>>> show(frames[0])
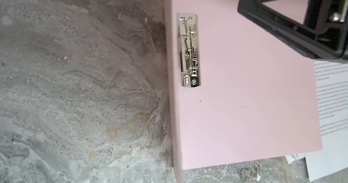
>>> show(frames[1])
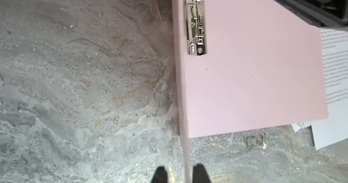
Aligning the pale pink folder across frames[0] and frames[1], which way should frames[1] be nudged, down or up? Down.
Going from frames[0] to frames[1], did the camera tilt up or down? Down.
